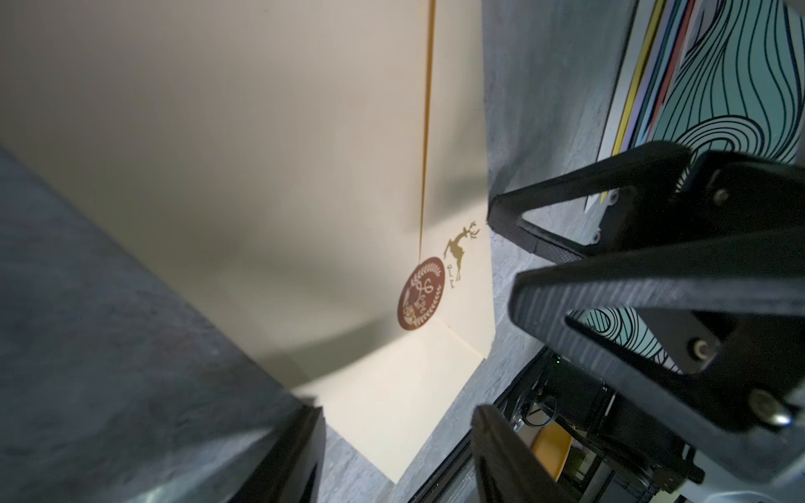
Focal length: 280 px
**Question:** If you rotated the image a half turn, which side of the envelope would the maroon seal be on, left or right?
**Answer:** Left.

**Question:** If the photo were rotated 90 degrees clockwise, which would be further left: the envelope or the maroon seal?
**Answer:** The maroon seal.

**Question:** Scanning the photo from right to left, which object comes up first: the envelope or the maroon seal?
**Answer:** The maroon seal.

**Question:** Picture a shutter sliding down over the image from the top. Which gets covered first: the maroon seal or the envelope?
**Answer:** The envelope.

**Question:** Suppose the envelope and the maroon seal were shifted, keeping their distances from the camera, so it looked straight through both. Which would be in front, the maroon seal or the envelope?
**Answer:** The envelope.

